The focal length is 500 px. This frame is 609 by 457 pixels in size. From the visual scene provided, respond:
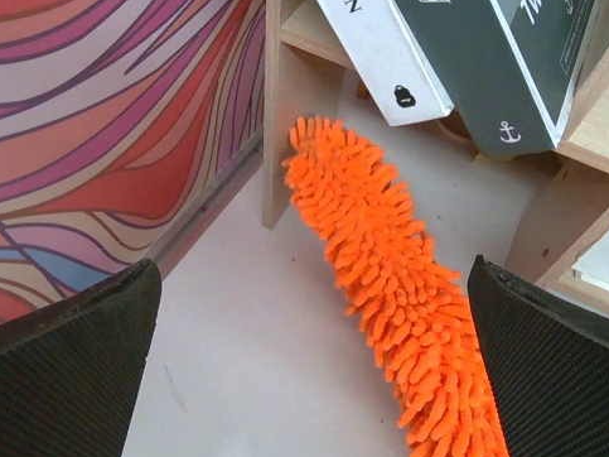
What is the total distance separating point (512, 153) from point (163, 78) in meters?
0.318

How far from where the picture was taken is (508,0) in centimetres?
21.2

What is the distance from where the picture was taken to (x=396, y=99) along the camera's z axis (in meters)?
0.256

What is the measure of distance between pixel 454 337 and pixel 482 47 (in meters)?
0.195

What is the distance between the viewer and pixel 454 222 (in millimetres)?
551

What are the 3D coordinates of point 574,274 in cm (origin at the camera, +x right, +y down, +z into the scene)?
(20.7, 3.5, 37.3)

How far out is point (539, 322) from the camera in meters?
0.101

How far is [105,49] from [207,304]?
9.50 inches

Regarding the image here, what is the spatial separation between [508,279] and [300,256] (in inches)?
15.65

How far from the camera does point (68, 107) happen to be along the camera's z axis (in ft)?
1.204

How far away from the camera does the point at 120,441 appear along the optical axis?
0.407ft

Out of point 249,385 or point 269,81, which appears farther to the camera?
point 249,385

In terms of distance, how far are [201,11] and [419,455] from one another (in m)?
0.400

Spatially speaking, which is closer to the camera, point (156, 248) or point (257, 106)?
point (156, 248)

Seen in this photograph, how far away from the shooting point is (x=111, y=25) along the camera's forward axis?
0.364 metres

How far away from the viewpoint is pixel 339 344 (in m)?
0.467

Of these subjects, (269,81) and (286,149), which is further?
(286,149)

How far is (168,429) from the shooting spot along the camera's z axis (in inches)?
16.44

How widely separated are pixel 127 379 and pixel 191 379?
0.333 meters

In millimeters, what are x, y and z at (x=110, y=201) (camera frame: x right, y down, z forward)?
(-180, -25, 463)

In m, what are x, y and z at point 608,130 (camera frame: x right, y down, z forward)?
(0.183, -0.059, 0.289)

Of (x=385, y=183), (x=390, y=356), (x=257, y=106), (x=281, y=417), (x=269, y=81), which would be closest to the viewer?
(x=390, y=356)

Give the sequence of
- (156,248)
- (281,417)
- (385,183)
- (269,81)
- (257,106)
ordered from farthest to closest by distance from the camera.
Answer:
(257,106) > (156,248) > (281,417) > (385,183) > (269,81)
